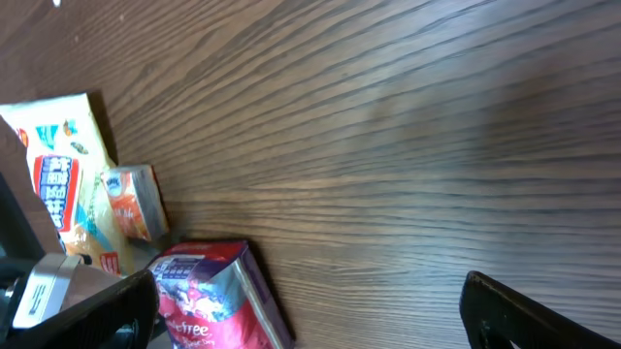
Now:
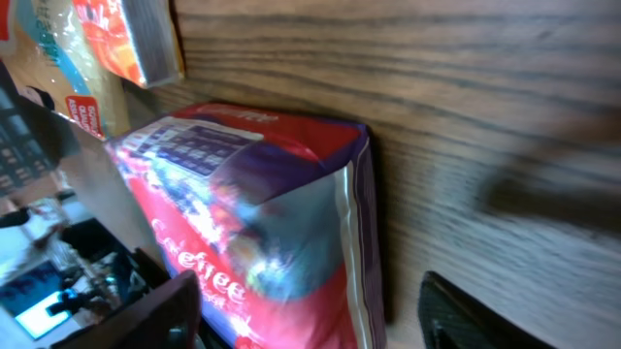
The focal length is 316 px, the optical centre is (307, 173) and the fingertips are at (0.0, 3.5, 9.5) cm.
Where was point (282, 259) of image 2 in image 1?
[219, 301]
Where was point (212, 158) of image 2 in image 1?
[186, 271]
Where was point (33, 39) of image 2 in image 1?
[84, 228]
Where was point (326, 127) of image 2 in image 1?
[229, 245]
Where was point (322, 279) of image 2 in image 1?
[238, 306]
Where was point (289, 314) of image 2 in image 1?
[229, 326]
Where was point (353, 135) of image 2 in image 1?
[240, 246]
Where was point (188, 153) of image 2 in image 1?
[176, 272]
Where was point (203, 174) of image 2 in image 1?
[183, 279]
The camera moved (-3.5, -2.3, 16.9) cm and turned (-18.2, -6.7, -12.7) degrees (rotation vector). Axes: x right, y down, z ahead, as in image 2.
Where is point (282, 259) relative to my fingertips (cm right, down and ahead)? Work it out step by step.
Match in image 1: (219, 301)
Lens distortion: small
With the camera's turn undone = (219, 301) rotated by (18.2, 6.7, 12.7) degrees = (249, 177)
Shift in y = 177 - 259 = -82 px
Pixels from centre = 177 - 173 = 4 px
Depth = (focal length * move down - pixels from centre * move ahead) / shift = (316 * (-2.3) - 4 * 16.9) / (-82) = (-726.8 - 67.6) / (-82) = -794.4 / (-82) = 9.7 cm
Right of the camera = (x - centre x) * depth / focal length = (282 - 307) * 9.7 / 316 = -0.8 cm
Down from the camera = (y - centre y) * depth / focal length = (259 - 173) * 9.7 / 316 = 2.6 cm
From the fingertips = (right, down, depth) - fingertips = (-0.8, 2.6, 9.7) - (0.0, 3.5, 9.5) = (-0.8, -0.9, 0.2) cm
If I closed now, would that point be between the fingertips? maybe
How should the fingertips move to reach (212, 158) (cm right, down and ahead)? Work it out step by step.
Match in image 1: (186, 271)
Lens distortion: small, but the point shifts too little to triangulate reliably
Estimated depth ~ 10.3 cm
Right of the camera = (x - centre x) * depth / focal length = (212 - 307) * 10.3 / 316 = -3.1 cm
Down from the camera = (y - centre y) * depth / focal length = (158 - 173) * 10.3 / 316 = -0.5 cm
From the fingertips = (right, down, depth) - fingertips = (-3.1, -0.5, 10.3) - (0.0, 3.5, 9.5) = (-3.1, -4.0, 0.8) cm
If I closed now, would that point be between the fingertips? no
